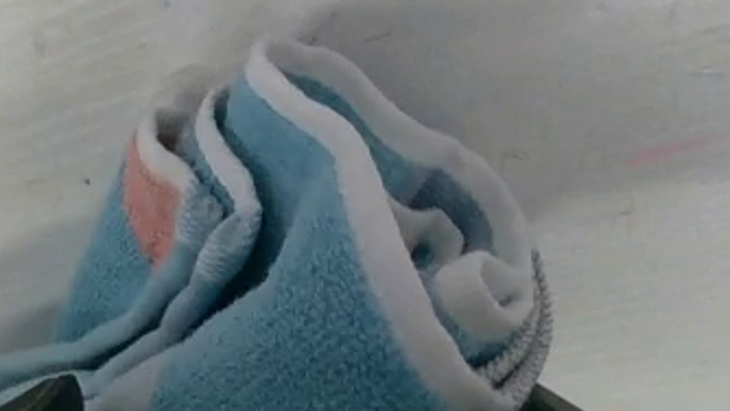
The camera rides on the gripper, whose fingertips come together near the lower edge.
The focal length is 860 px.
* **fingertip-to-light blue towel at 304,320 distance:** 3.1 cm.
